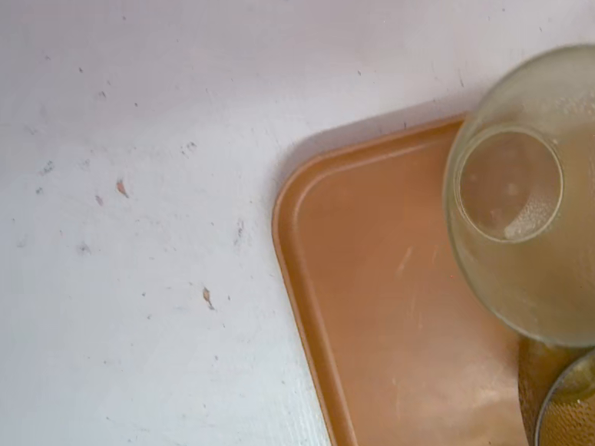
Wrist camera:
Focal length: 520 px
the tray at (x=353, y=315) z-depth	26.2 centimetres
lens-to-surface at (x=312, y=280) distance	26.4 centimetres
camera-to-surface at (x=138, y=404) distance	29.6 centimetres
